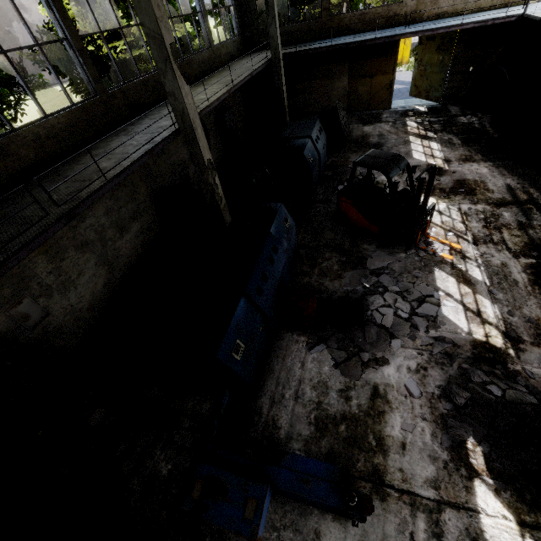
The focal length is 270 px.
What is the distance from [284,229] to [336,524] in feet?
21.3

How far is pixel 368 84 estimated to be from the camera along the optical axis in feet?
55.3

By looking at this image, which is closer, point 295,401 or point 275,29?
point 295,401

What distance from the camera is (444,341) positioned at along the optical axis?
6.25 metres

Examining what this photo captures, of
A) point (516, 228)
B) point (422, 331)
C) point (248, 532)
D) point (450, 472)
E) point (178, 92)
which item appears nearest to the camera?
point (248, 532)

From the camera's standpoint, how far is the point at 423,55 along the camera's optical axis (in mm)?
16578

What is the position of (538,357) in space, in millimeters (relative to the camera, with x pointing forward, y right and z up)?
(5672, 5628, -1834)

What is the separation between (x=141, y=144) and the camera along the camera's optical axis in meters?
7.07

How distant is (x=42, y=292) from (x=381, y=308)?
865 centimetres

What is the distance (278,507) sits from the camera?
467 cm

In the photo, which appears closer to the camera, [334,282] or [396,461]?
[396,461]

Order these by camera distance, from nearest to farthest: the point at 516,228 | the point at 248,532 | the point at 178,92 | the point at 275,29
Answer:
the point at 248,532
the point at 178,92
the point at 516,228
the point at 275,29

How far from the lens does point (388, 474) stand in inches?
187

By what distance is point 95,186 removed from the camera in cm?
553

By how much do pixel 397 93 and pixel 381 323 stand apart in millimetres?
21713

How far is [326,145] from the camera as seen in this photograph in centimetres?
1369

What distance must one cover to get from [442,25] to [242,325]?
16.5 m

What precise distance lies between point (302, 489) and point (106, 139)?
956 centimetres

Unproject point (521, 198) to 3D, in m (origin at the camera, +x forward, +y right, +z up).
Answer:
(9.30, 8.65, 2.49)

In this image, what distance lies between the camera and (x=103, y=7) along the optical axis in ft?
45.4

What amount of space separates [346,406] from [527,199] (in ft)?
31.4

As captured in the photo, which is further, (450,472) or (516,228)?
(516,228)

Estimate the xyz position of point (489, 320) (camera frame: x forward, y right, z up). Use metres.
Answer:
(6.41, 5.20, -1.19)
